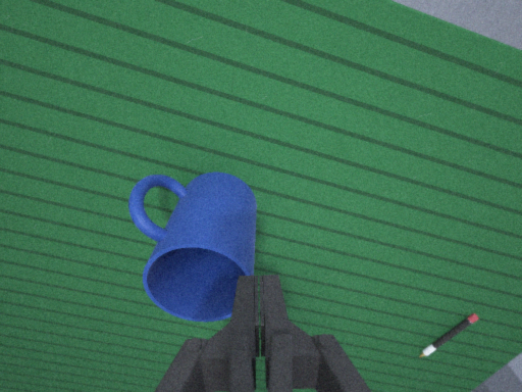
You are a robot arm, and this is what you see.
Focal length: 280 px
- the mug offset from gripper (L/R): 1.6 in left
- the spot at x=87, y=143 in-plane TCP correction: 6.1 in left and 0.7 in up
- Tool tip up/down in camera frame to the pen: Down
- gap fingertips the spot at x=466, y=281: 13.1 in
